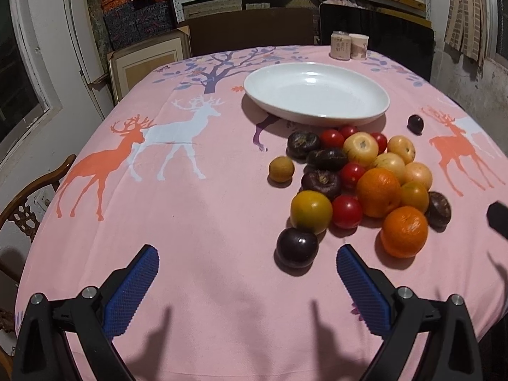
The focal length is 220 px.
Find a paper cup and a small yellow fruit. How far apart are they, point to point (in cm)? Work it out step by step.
Paper cup: at (359, 47), depth ~ 51.5 cm
Small yellow fruit: at (282, 168), depth ~ 21.9 cm
Offset in the image plane ~ 52.8 cm
Depth offset = 51.5 - 21.9 = 29.6 cm
Distance = sqrt(offset in the image plane**2 + depth offset**2) = sqrt(52.8**2 + 29.6**2) = 60.5 cm
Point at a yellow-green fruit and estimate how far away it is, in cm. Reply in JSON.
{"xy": [312, 207], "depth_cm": 16.8}
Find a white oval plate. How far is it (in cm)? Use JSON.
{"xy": [306, 93], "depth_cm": 36.7}
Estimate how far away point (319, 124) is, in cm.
26.6
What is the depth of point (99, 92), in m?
1.226
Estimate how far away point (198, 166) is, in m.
0.260
